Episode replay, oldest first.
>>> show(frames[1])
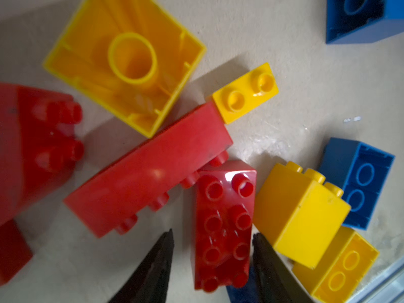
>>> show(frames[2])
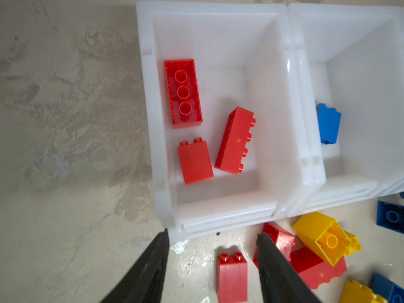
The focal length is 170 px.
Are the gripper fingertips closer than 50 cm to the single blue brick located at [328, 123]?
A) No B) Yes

B) Yes

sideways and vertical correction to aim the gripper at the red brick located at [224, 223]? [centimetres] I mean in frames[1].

0.6 cm to the right, 1.4 cm up.

